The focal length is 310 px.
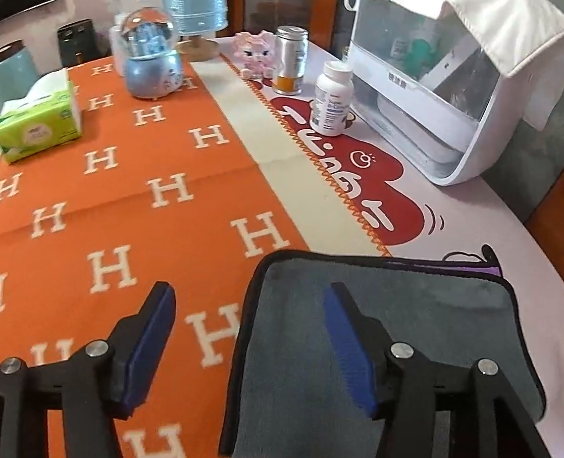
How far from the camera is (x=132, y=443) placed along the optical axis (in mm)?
167

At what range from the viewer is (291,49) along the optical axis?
43.0cm

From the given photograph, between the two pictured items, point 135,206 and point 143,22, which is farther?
point 143,22

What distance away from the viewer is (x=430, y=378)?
69mm

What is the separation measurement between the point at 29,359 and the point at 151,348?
21.6 centimetres

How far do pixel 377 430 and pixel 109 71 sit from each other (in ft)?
2.361

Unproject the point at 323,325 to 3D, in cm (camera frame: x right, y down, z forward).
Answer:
(3.4, 7.7, 24.1)

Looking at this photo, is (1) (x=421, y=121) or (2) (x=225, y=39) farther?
(2) (x=225, y=39)

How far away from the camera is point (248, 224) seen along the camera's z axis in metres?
0.308

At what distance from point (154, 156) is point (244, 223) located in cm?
15.5

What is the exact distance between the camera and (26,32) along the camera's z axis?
106.8 centimetres

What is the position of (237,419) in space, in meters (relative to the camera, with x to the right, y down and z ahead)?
(-0.027, 0.134, 0.187)

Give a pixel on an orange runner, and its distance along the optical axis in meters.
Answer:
(126, 192), 0.315 meters

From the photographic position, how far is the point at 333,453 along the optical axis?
17.7 centimetres

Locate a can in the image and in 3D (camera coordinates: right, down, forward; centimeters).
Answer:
(291, 60), at (2.0, -26.7, 44.6)

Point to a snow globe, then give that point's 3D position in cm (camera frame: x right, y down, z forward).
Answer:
(152, 55), at (-19.7, -27.0, 39.8)

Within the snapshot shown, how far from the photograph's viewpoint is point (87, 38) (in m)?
1.176

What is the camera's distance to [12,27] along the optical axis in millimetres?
991

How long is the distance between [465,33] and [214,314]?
383mm

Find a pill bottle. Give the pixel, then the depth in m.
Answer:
[331,98], 0.376 m

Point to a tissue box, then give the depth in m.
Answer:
(38, 121), 0.309 m

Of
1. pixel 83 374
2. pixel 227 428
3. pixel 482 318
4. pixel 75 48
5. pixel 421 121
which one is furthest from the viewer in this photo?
pixel 75 48

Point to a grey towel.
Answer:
[409,338]
